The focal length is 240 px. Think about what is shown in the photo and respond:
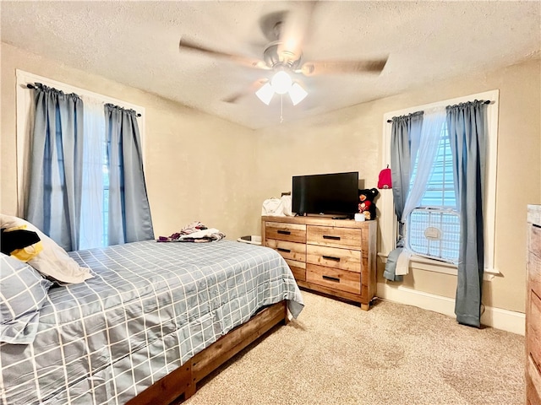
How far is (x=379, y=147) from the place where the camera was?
2980mm

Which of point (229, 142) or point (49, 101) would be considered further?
point (229, 142)

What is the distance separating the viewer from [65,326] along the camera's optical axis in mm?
1011

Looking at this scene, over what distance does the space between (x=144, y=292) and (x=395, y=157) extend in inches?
112

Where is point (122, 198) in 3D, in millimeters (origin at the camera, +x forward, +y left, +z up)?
(2648, 1661, 43)

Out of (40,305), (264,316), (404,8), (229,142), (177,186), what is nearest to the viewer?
(40,305)

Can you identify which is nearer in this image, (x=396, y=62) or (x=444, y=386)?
(x=444, y=386)

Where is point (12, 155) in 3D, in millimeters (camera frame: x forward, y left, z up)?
(2041, 2228, 405)

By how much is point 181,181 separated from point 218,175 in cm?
65

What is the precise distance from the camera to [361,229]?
2662mm

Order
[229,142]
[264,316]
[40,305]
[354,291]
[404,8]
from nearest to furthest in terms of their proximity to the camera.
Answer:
1. [40,305]
2. [404,8]
3. [264,316]
4. [354,291]
5. [229,142]

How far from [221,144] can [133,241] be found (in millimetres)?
1921

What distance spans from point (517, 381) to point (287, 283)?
1.68 meters

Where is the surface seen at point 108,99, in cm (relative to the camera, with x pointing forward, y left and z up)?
(255, 175, 112)

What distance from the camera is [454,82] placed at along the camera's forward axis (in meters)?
2.50

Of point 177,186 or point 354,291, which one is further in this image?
point 177,186

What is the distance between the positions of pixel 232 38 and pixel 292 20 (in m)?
0.48

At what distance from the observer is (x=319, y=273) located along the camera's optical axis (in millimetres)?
2984

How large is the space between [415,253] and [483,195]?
0.89 meters

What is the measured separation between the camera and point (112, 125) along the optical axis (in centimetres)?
255

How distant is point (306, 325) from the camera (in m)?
2.31

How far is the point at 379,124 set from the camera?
298cm

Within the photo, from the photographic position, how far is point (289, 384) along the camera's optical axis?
157 centimetres
